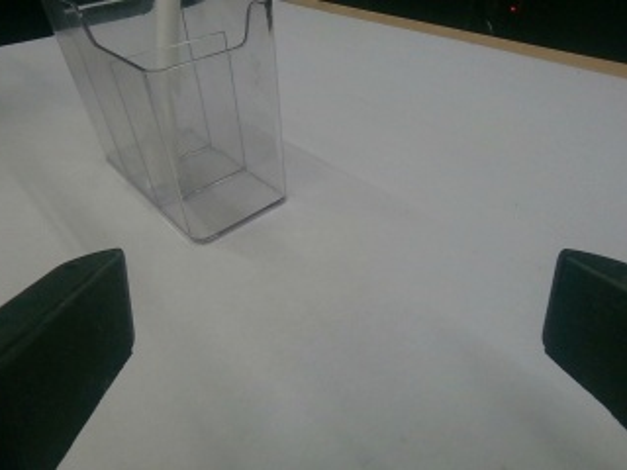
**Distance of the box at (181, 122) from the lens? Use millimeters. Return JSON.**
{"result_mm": 171}

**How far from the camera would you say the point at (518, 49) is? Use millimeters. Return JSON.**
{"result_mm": 471}

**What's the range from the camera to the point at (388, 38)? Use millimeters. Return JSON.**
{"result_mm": 456}

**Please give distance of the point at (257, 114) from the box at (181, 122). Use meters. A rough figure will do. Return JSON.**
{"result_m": 0.04}

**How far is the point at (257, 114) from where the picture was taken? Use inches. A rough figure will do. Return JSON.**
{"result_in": 8}

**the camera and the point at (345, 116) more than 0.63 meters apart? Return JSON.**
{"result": false}

